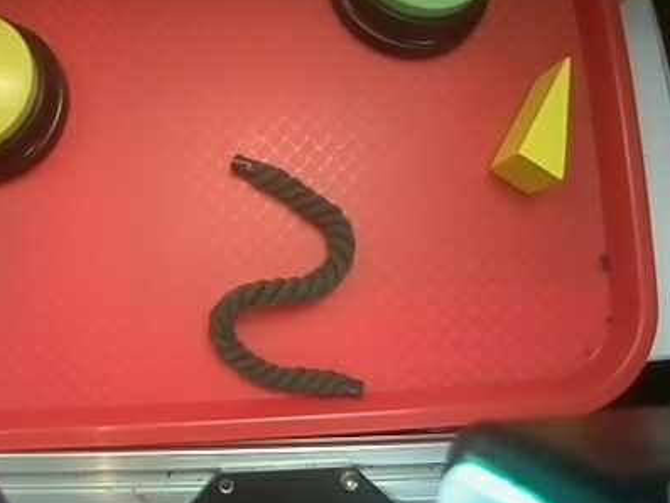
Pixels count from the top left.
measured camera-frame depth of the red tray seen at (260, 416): 27.1 cm.
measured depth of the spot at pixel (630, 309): 32.0 cm.
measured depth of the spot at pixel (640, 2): 36.7 cm.
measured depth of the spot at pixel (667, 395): 33.0 cm.
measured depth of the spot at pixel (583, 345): 32.0 cm.
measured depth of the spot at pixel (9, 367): 25.6 cm.
